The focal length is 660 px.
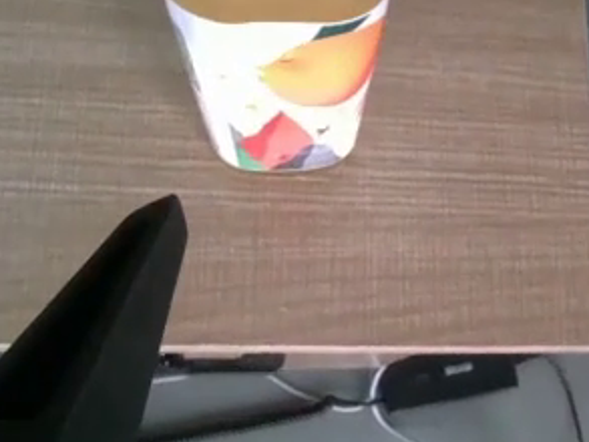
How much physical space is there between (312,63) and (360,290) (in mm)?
121

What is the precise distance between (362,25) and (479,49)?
0.151 meters

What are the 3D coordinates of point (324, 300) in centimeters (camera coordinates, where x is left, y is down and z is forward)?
(-1.4, 3.4, 28.1)

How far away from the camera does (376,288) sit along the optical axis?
282mm

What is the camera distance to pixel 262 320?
10.98 inches

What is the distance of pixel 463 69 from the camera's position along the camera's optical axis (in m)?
0.304

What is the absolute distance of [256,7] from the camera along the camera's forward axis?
0.543ft

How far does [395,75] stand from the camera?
0.303 meters

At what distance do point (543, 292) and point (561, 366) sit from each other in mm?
787

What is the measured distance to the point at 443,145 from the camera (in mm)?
296

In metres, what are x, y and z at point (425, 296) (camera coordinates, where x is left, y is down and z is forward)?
(-0.057, 0.033, 0.281)

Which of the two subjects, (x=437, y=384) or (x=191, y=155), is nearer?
(x=191, y=155)

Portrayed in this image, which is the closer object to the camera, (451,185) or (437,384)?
(451,185)

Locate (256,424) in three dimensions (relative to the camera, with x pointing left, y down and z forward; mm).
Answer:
(53, 294, 953)

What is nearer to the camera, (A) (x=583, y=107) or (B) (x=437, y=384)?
(A) (x=583, y=107)

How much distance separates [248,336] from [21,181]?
0.377 feet

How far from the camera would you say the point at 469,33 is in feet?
1.012

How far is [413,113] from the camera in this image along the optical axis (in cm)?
29.9

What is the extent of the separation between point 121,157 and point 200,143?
0.109 ft

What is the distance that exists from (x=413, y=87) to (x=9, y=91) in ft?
0.576

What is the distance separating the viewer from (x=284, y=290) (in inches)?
11.09
